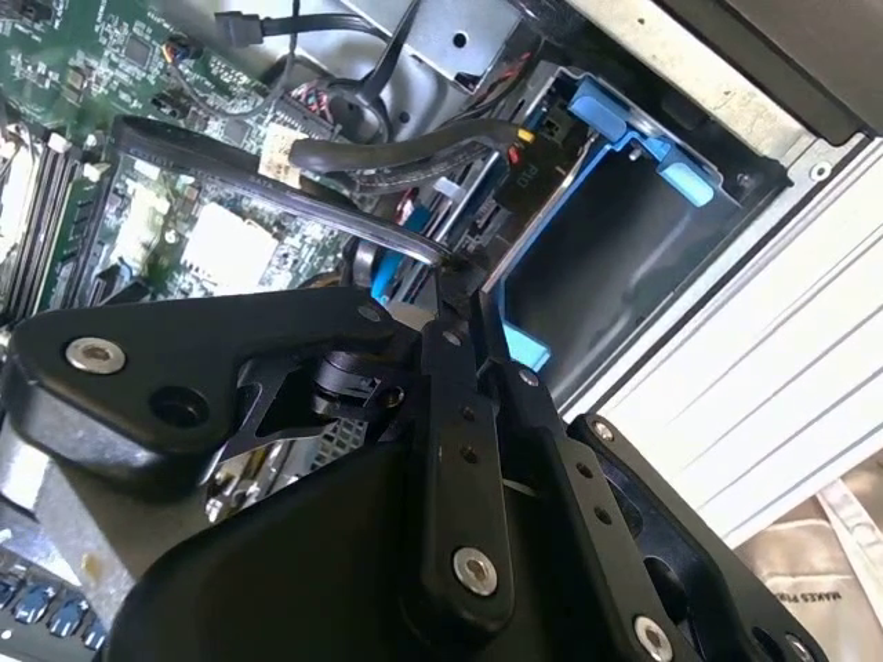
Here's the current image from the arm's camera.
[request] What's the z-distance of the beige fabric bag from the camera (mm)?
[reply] 530 mm
